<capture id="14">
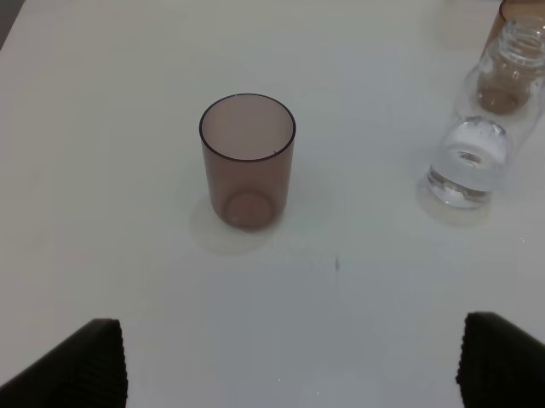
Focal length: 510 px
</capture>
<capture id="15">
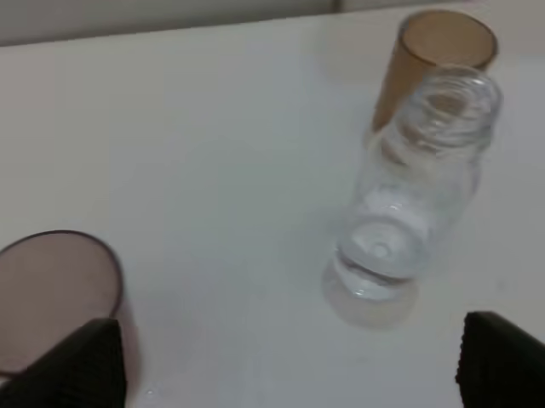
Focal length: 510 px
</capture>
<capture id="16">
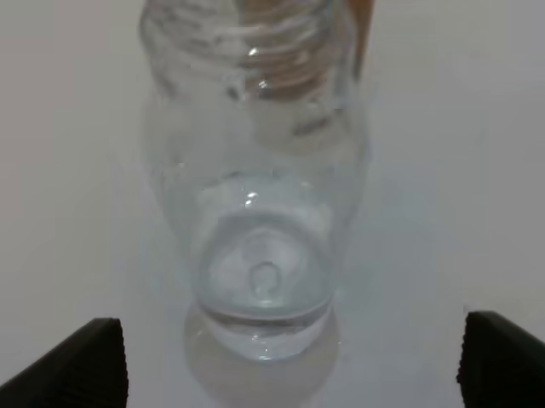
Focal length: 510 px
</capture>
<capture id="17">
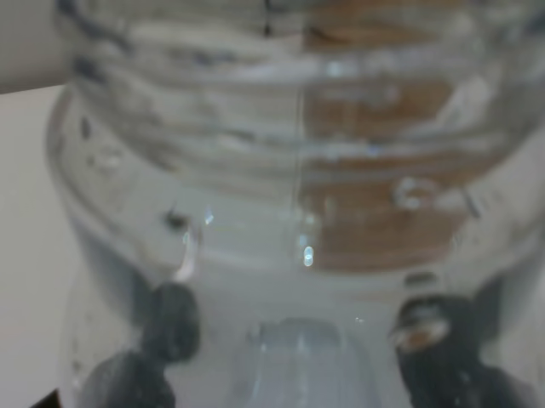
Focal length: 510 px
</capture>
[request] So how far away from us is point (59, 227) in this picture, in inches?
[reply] 7.5 inches
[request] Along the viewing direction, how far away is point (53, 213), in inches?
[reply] 7.7 inches
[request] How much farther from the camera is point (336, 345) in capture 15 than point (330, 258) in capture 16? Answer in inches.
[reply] 3.5 inches
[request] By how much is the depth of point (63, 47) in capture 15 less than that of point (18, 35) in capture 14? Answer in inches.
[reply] 3.9 inches
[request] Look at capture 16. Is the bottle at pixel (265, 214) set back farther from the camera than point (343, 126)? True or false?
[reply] false
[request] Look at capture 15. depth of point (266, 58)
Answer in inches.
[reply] 18.1 inches
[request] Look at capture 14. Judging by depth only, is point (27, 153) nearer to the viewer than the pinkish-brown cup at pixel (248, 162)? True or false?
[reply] false
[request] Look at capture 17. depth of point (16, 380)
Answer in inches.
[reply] 5.6 inches
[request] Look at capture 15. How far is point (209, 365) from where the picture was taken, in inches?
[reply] 11.3 inches
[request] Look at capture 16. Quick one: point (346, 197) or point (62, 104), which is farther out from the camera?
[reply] point (62, 104)
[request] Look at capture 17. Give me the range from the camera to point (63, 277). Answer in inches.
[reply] 6.8 inches
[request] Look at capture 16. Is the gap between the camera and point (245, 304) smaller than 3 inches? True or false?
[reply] false
